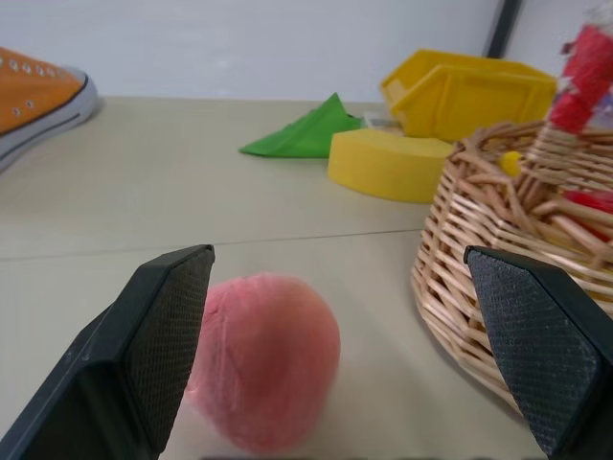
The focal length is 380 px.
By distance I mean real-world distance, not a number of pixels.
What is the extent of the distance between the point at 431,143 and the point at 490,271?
1.063ft

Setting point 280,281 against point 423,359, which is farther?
point 423,359

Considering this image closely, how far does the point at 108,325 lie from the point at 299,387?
9.5cm

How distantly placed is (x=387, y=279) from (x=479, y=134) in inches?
4.32

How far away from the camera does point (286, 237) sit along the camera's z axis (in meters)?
0.299

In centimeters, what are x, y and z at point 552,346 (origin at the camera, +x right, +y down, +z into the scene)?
(4.4, 2.1, 6.7)

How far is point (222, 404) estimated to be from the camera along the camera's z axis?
0.441 ft

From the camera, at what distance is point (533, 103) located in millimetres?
406

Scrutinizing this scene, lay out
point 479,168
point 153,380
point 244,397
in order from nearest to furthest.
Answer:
1. point 153,380
2. point 244,397
3. point 479,168

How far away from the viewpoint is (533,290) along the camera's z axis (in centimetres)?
7.3

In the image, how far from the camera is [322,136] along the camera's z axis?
0.437 metres

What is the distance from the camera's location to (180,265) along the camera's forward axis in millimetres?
80

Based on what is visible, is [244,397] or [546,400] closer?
[546,400]

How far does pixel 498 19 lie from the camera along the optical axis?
87.8 centimetres

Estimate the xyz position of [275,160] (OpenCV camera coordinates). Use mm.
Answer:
(-37, -81, 430)

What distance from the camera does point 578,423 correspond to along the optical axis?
6.0 centimetres

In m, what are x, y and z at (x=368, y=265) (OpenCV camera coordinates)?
(0.044, 0.025, 0.274)

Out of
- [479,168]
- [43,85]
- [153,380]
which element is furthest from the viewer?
[43,85]

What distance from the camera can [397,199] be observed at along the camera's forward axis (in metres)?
0.371

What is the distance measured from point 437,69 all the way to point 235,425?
1.251 feet

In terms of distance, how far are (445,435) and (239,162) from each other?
1.078 ft

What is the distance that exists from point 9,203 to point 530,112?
0.519 m

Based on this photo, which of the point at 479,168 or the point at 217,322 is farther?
the point at 479,168
